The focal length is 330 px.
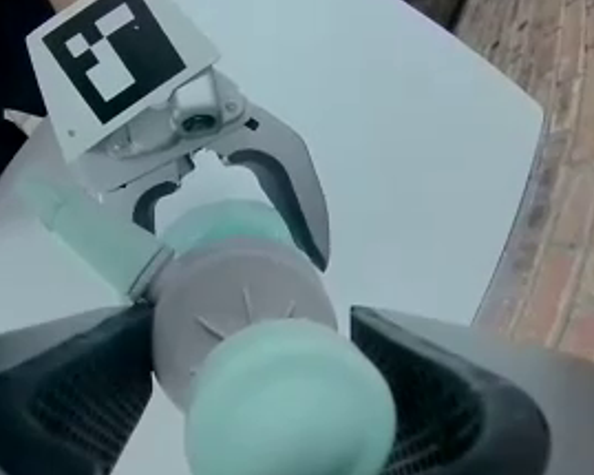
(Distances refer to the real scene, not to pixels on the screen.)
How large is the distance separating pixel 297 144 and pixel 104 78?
116 millimetres

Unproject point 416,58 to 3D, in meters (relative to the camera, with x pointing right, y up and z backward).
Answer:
(0.179, 0.247, -0.424)

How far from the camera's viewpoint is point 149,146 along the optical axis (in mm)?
164

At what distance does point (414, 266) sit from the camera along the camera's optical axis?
16.31 inches

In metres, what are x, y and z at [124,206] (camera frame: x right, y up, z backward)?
(-0.099, 0.015, -0.177)

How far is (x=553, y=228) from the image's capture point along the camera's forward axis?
37.4cm

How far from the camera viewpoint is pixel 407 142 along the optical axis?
1.366ft

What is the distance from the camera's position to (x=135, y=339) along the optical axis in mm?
85

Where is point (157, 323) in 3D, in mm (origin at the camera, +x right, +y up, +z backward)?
(-40, -27, -95)

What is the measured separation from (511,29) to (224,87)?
921mm

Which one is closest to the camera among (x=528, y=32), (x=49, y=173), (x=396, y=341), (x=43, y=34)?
(x=396, y=341)

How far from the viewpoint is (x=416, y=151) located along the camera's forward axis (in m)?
0.42

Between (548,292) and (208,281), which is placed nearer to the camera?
(208,281)

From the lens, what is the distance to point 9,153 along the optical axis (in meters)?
0.31

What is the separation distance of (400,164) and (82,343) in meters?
0.41

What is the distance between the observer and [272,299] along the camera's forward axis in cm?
9.6

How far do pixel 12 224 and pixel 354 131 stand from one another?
0.44m

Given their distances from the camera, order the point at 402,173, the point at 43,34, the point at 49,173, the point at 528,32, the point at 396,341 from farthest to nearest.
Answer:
the point at 528,32 > the point at 402,173 > the point at 49,173 > the point at 43,34 > the point at 396,341

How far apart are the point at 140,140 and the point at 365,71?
35.0 centimetres

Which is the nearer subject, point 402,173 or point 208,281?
point 208,281

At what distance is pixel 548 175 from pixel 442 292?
0.730 feet

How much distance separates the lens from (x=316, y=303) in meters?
0.10

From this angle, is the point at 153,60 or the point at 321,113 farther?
the point at 321,113
